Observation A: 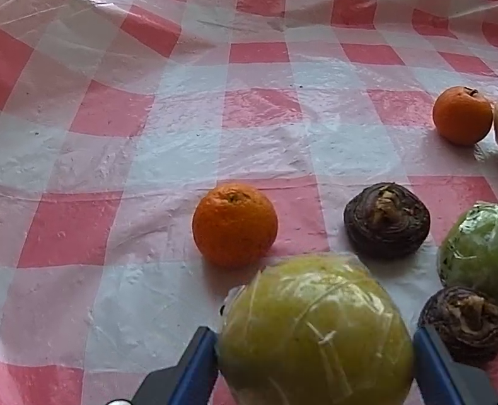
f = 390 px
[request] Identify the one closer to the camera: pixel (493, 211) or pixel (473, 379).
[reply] pixel (473, 379)
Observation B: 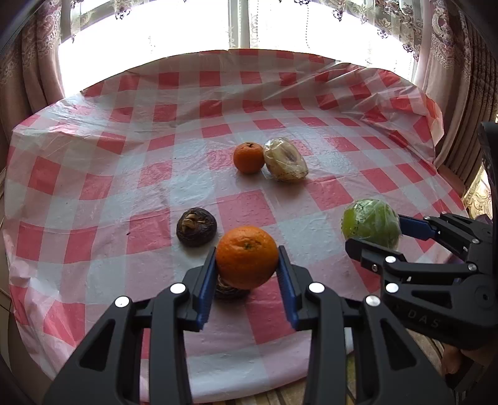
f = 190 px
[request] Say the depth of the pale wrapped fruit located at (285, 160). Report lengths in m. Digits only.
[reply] 0.225
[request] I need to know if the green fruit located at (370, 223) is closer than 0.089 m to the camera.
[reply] no
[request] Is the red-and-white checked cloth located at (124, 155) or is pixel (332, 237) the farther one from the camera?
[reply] red-and-white checked cloth located at (124, 155)
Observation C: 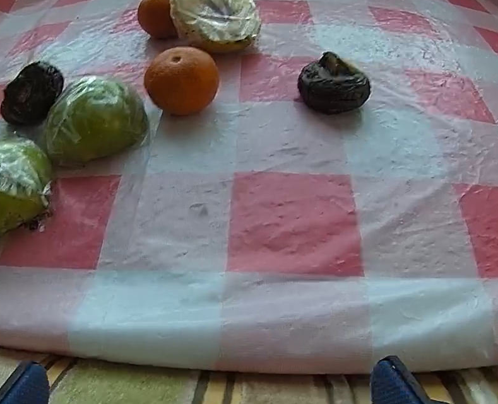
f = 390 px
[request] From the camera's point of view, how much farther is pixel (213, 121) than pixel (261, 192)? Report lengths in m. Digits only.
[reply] 0.033
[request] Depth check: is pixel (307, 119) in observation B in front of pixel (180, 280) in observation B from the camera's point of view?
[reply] no
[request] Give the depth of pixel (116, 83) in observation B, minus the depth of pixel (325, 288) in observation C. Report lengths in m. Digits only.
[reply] 0.195
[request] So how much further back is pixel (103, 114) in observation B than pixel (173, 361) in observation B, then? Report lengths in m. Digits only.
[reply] 0.276
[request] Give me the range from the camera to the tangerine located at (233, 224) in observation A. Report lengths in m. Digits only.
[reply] 0.166
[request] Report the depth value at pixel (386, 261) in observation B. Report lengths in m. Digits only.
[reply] 0.092
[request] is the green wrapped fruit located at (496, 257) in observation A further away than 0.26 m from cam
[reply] no
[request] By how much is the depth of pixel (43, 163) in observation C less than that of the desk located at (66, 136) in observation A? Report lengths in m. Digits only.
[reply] 0.078
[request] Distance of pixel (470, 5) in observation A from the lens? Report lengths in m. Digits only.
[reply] 0.432
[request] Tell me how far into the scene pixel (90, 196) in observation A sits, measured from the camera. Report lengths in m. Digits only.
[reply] 0.222
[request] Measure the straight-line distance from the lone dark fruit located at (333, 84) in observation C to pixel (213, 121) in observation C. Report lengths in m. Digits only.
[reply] 0.069
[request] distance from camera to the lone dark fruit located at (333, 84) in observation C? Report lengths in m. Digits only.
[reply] 0.202
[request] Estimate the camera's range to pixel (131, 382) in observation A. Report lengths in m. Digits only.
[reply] 0.142
